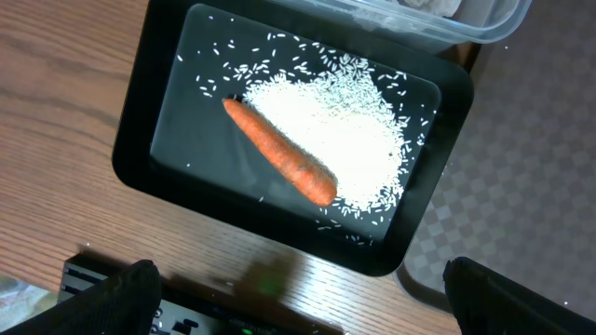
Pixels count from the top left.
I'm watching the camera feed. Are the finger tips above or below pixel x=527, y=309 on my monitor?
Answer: Above.
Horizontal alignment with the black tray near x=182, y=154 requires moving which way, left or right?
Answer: Left.
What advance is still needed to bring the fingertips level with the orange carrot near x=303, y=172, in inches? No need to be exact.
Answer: Roughly 7 in.
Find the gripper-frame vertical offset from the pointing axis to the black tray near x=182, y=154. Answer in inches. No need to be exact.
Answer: Down: 2 in.
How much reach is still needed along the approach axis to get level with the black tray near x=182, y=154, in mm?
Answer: Roughly 205 mm.
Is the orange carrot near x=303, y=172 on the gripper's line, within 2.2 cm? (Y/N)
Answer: N.
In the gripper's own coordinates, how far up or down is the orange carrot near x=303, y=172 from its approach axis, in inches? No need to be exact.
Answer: Down: 2 in.
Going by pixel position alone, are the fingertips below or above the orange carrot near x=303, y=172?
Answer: Below.
